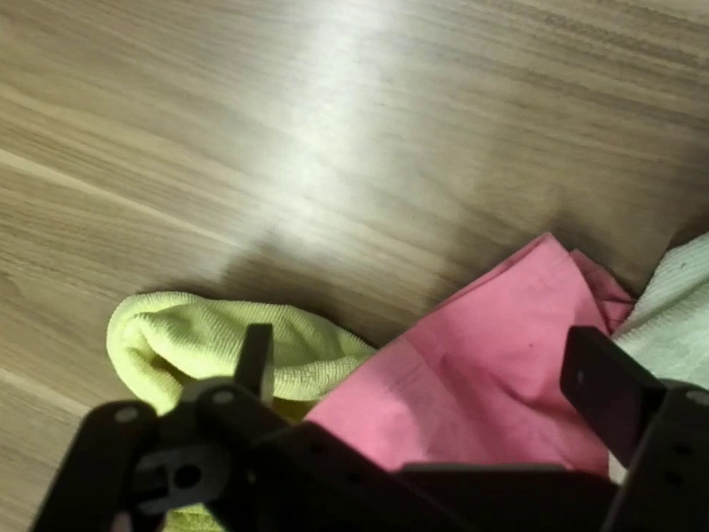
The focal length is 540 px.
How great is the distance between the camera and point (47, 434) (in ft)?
1.292

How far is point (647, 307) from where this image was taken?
0.802 ft

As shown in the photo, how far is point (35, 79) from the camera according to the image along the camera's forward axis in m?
0.318

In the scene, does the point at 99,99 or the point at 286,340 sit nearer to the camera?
the point at 286,340

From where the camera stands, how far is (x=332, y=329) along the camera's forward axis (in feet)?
0.985

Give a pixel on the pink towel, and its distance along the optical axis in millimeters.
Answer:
[492,354], 259 millimeters

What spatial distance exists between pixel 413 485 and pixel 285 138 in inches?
9.21

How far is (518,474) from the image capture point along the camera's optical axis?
0.097m

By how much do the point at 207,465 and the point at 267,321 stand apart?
0.154 m

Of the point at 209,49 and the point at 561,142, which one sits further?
the point at 209,49

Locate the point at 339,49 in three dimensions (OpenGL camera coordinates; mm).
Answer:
(-8, 109, -274)

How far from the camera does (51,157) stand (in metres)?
0.329

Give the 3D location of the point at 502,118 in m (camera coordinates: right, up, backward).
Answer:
(0.071, 0.071, -0.266)

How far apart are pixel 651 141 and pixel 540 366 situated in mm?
113

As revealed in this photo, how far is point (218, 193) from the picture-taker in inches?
12.19

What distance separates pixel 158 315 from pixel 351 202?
0.116 meters

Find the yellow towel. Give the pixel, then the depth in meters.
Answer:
(190, 332), 0.249 meters

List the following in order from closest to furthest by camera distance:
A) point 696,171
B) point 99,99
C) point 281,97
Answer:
point 696,171 → point 281,97 → point 99,99

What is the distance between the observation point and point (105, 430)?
9.8 cm
